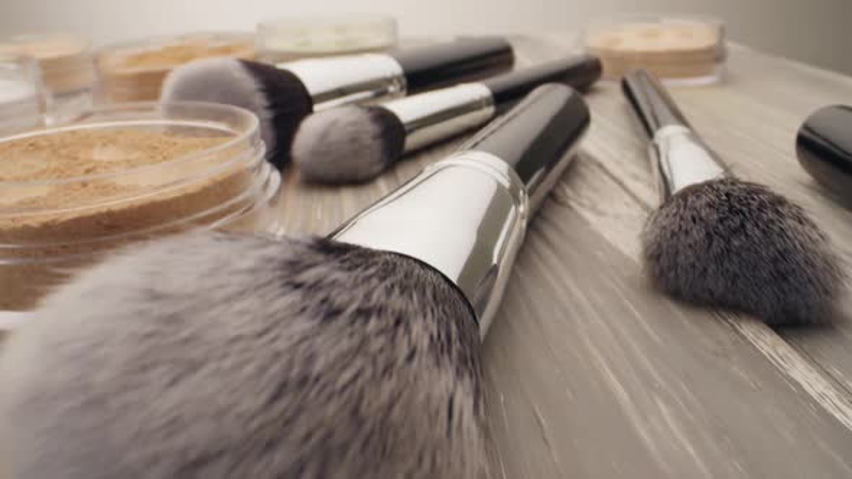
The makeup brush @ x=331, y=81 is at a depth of 37 centimetres.
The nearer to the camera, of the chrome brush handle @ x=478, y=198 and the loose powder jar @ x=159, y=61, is the chrome brush handle.
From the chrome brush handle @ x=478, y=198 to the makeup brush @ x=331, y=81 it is 13 centimetres.
